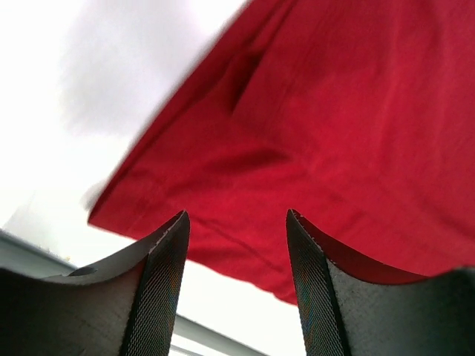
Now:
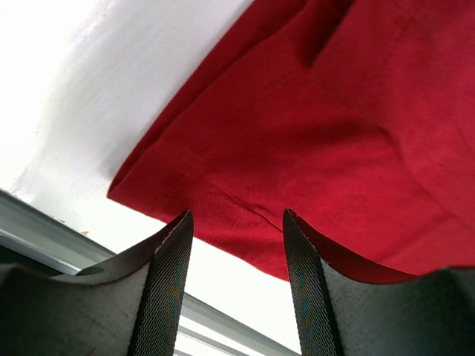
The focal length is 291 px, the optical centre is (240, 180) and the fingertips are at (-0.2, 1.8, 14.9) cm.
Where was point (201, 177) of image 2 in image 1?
[162, 201]
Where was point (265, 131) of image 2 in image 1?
[207, 162]
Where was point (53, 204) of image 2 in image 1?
[40, 235]
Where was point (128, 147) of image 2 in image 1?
[101, 186]
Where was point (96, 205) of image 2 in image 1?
[77, 232]
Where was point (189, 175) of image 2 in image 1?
[153, 200]
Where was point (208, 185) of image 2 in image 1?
[168, 207]
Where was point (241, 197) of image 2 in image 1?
[196, 214]
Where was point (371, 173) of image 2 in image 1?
[292, 186]
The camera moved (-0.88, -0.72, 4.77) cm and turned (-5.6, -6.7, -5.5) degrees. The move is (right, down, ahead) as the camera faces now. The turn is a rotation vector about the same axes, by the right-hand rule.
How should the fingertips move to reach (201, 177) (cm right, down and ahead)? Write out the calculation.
In image 1: (162, 201)
Lens distortion: small
Without the rotation = (162, 201) rotated by (5.6, 6.7, 5.5) degrees = (197, 167)
Disparity in y = 167 - 177 = -10 px
Pixels from centre = 167 - 180 = -13 px
Depth = (focal length * move down - pixels from centre * move ahead) / disparity = (291 * (-0.72) - (-13) * 4.77) / (-10) = (-209.52 - (-62.01)) / (-10) = -147.51 / (-10) = 14.8 cm
Right of the camera = (x - centre x) * depth / focal length = (201 - 240) * 14.8 / 291 = -2.0 cm
Down from the camera = (y - centre y) * depth / focal length = (177 - 180) * 14.8 / 291 = -0.2 cm
From the fingertips = (right, down, depth) - fingertips = (-2.0, -0.2, 14.8) - (-0.2, 1.8, 14.9) = (-1.8, -2.0, -0.1) cm
Would closing now pinch that exact spot? maybe
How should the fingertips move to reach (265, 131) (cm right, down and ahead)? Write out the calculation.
In image 1: (207, 162)
Lens distortion: small
Without the rotation = (207, 162) rotated by (5.6, 6.7, 5.5) degrees = (244, 132)
Disparity in x = 244 - 265 = -21 px
Pixels from centre = 244 - 240 = 4 px
Depth = (focal length * move right - pixels from centre * move ahead) / disparity = (291 * (-0.88) - 4 * 4.77) / (-21) = (-256.08 - 19.08) / (-21) = -275.16 / (-21) = 13.1 cm
Right of the camera = (x - centre x) * depth / focal length = (265 - 240) * 13.1 / 291 = 1.1 cm
Down from the camera = (y - centre y) * depth / focal length = (131 - 180) * 13.1 / 291 = -2.2 cm
From the fingertips = (right, down, depth) - fingertips = (1.1, -2.2, 13.1) - (-0.2, 1.8, 14.9) = (1.3, -4.0, -1.8) cm
Would closing now pinch that exact spot? no
